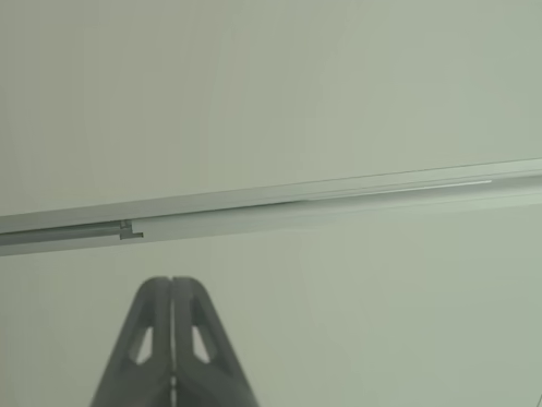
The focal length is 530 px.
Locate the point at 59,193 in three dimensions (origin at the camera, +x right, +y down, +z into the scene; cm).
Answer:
(-29.2, -1.7, 71.0)

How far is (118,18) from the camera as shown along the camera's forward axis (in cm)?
62.8

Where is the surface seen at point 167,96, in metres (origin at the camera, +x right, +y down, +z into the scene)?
(-0.133, -0.138, 0.687)

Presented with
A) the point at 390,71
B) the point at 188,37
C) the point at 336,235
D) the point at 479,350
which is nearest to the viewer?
the point at 188,37

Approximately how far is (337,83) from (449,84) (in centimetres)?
15.5

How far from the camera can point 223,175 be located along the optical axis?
75.9cm

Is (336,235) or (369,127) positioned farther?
(336,235)

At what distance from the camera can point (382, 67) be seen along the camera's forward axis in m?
0.741

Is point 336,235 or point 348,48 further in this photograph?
point 336,235

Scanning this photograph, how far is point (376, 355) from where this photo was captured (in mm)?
989

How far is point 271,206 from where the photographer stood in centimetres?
81.4

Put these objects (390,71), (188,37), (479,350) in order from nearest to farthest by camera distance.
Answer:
(188,37), (390,71), (479,350)

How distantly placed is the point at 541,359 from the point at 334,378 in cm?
40.9

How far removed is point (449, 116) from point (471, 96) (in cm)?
3.6

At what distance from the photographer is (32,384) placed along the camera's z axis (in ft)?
2.787

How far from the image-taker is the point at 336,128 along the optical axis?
2.516 feet

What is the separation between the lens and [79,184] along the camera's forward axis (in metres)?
0.711

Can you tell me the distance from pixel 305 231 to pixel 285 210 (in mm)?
52

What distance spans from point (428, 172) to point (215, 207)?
1.031 ft

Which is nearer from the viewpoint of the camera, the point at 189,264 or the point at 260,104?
the point at 260,104

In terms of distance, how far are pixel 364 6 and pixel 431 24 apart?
93 mm

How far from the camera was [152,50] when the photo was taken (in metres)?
0.657

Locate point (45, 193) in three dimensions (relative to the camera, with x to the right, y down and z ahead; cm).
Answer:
(-31.0, -1.7, 70.5)
